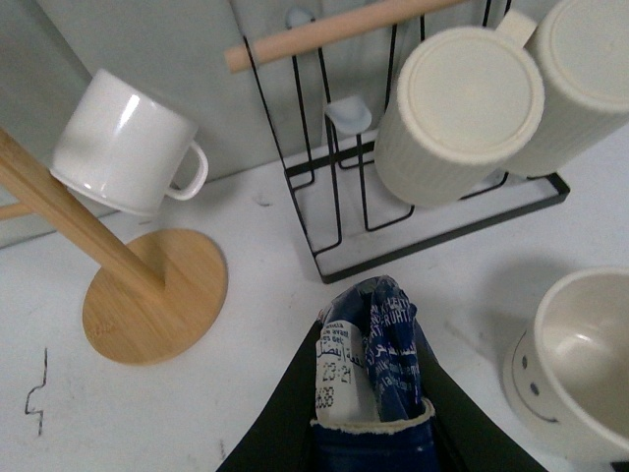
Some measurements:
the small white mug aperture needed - 90 millimeters
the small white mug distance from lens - 222 millimeters
